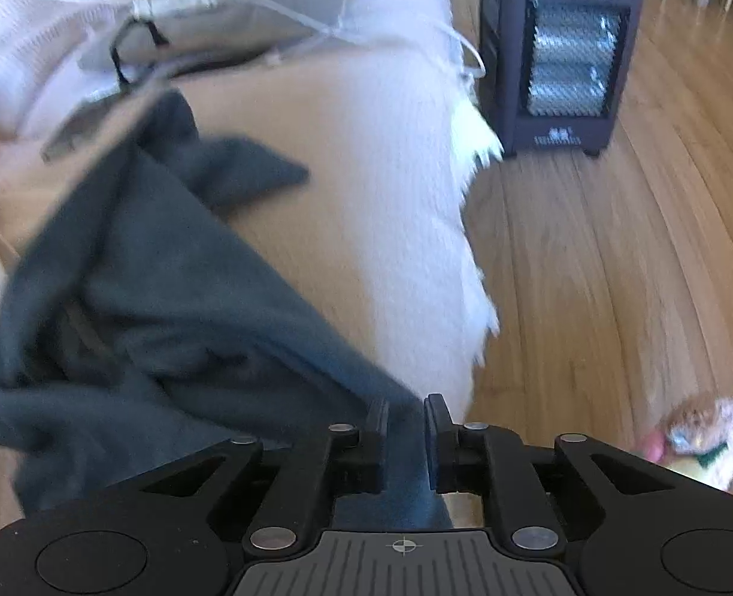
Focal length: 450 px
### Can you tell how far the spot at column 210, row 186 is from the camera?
From the viewpoint of this photo, the spot at column 210, row 186 is 259 mm away.

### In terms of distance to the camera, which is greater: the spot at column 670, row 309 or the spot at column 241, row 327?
Of the spot at column 670, row 309 and the spot at column 241, row 327, the camera is farther from the spot at column 670, row 309.

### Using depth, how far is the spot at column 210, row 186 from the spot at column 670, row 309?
distance from the spot at column 210, row 186 to the spot at column 670, row 309 is roughly 712 mm

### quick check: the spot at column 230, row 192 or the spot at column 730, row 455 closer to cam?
Measured from the camera, the closer of the spot at column 230, row 192 and the spot at column 730, row 455 is the spot at column 230, row 192.

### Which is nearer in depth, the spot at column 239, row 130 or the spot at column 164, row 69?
In the comparison between the spot at column 239, row 130 and the spot at column 164, row 69, the closer to the camera is the spot at column 239, row 130.

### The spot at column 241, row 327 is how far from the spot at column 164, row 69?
Going straight from the spot at column 164, row 69 to the spot at column 241, row 327 covers 480 mm.

